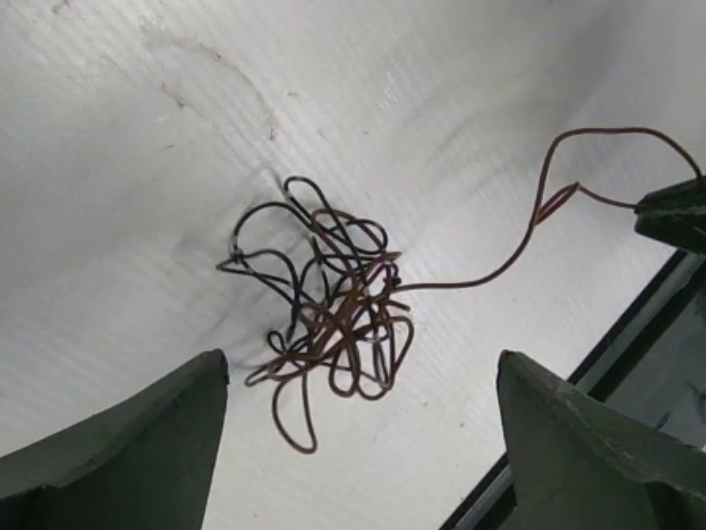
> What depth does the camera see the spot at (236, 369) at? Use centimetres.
21.4
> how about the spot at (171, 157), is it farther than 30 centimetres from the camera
No.
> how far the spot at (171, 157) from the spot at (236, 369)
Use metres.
0.076
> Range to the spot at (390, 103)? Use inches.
8.3
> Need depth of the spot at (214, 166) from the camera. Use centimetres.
18.7
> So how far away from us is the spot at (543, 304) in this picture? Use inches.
11.3
